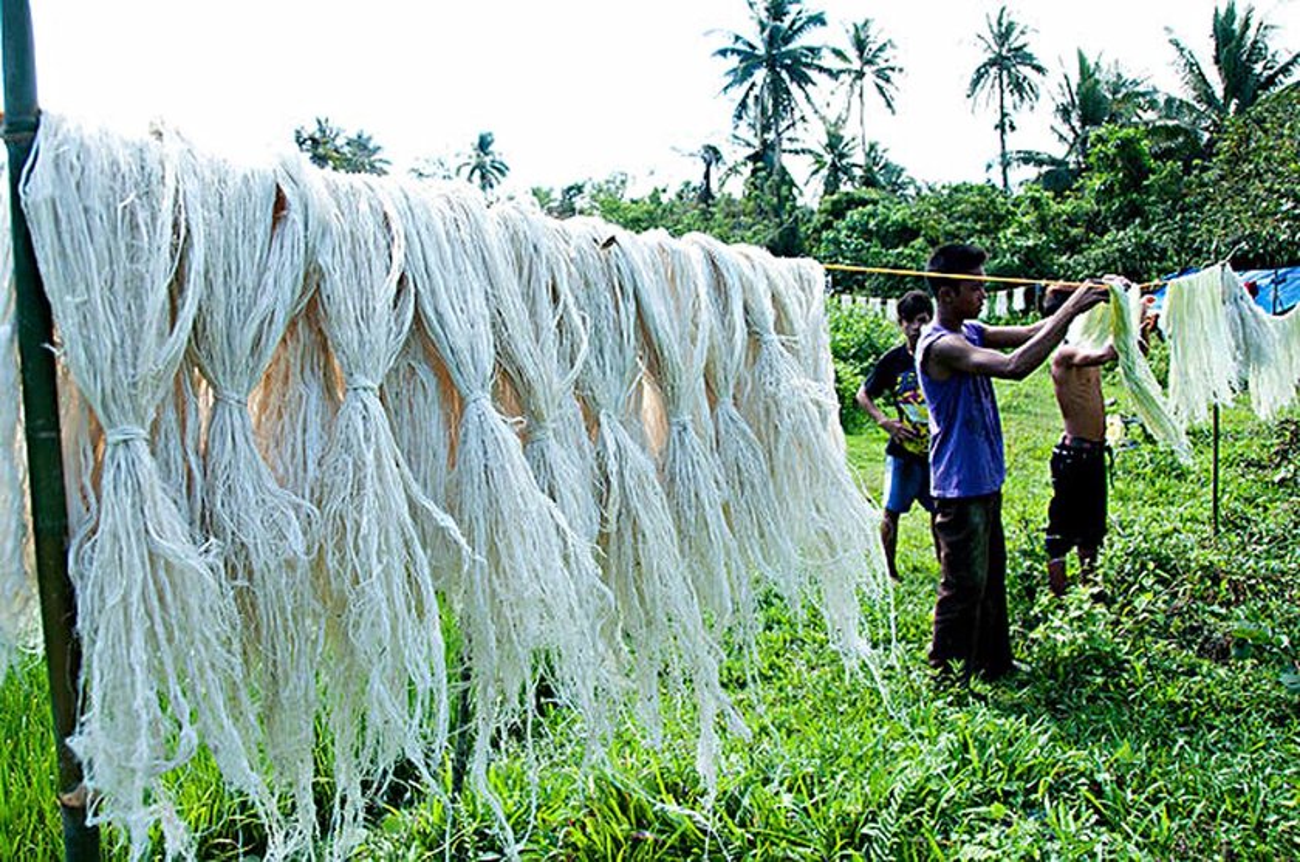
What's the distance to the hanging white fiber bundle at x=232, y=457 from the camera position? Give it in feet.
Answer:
8.5 ft
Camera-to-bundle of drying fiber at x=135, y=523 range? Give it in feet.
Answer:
8.2 ft
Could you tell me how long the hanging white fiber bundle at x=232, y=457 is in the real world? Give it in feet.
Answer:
4.4 ft
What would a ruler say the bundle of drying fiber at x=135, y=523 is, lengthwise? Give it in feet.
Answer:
4.5 ft
